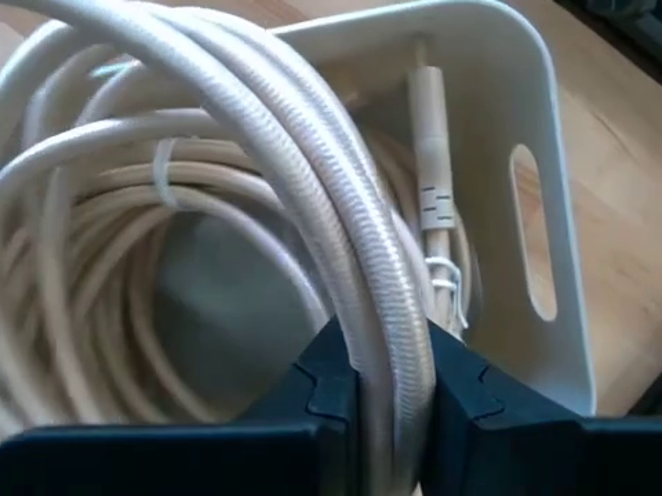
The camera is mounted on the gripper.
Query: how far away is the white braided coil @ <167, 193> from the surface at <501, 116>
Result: 10.1 centimeters
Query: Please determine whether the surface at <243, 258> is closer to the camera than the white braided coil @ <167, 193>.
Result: no
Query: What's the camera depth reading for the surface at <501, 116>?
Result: 13.5 centimeters
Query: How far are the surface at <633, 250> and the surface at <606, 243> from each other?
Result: 1.5 centimeters
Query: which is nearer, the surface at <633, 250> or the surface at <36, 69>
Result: the surface at <36, 69>
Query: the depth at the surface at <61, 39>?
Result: 9.3 centimeters
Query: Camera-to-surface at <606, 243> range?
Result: 20.6 centimeters
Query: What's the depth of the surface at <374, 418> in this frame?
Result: 7.3 centimeters
